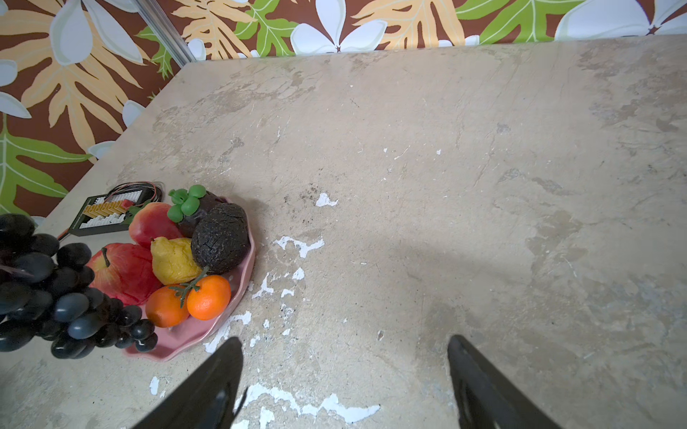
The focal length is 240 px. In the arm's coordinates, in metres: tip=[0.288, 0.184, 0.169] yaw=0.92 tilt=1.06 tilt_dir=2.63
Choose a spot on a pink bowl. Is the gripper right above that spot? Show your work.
Pink bowl: at (239, 290)
Where the gripper would land: (383, 370)
Gap right in the picture: about -0.150 m
Gap up in the picture: about 0.070 m
Picture right, in the arm's axes = (cos(yaw), sin(yaw)) = (cos(0.92), sin(0.92)) = (0.606, 0.796)
Picture up, in the arm's axes = (-sin(yaw), cos(yaw)) = (-0.796, 0.606)
Move = gap right * picture right + gap up * picture up = -0.150 * (0.606, 0.796) + 0.070 * (-0.796, 0.606) = (-0.147, -0.077) m
Target = tip + move = (0.288, 0.184) + (-0.147, -0.077) = (0.141, 0.107) m
Length of the move = sqrt((-0.147)^2 + (-0.077)^2) = 0.166 m
Lined up (within 0.02 m)? 0.166 >= 0.02, so no
